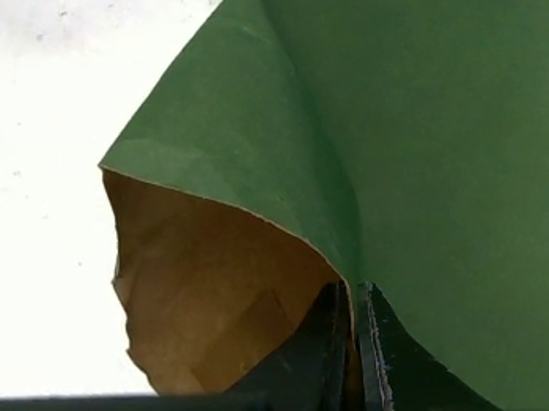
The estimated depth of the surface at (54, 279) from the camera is 0.335 m.
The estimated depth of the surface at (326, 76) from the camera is 0.151 m.
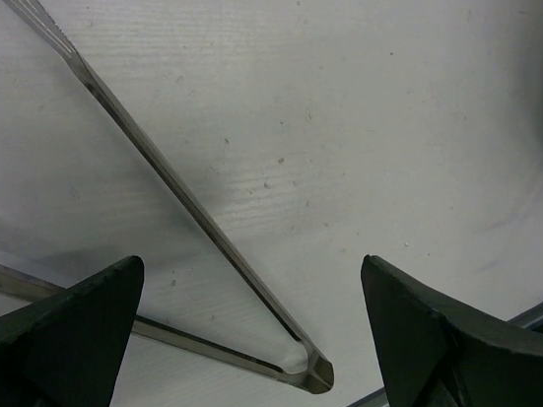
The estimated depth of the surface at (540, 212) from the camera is 0.353 m.
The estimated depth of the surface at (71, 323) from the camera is 0.094 m.
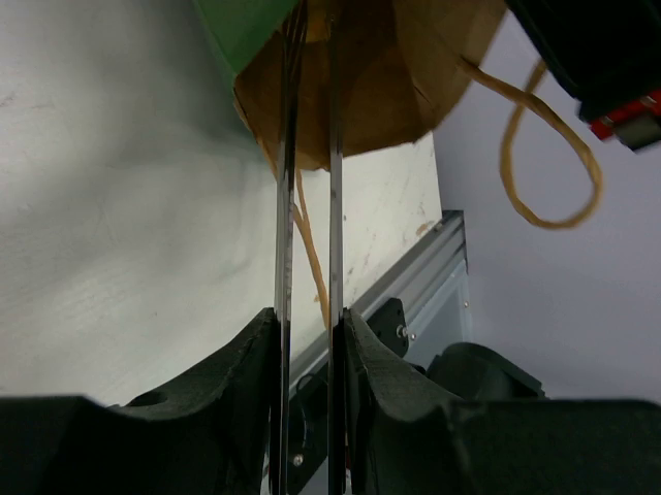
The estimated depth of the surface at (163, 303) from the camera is 0.227 m.
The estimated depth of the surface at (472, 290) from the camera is 0.608 m.
